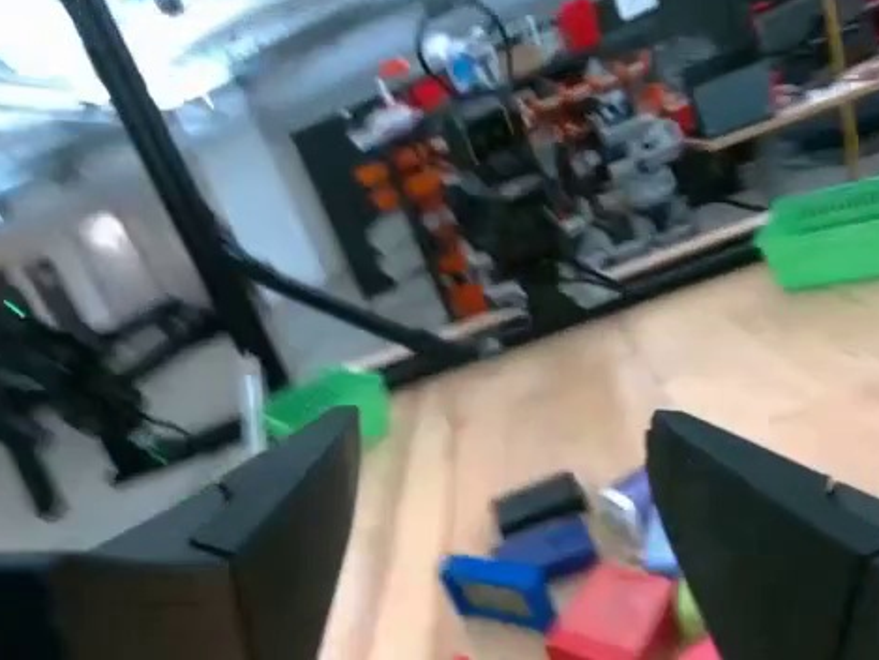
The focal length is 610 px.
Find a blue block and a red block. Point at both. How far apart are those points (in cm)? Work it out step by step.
Blue block: pixel (495, 587), depth ≈ 32.8 cm
Red block: pixel (615, 625), depth ≈ 27.4 cm
Difference across the image ≈ 5.0 cm
Depth difference = 32.8 − 27.4 = 5.4 cm
Total distance = √(difference across the image² + depth difference²) = √(5.0² + 5.4²) = 7.4 cm
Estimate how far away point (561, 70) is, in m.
2.22
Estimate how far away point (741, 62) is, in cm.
201.7
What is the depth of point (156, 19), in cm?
353.4
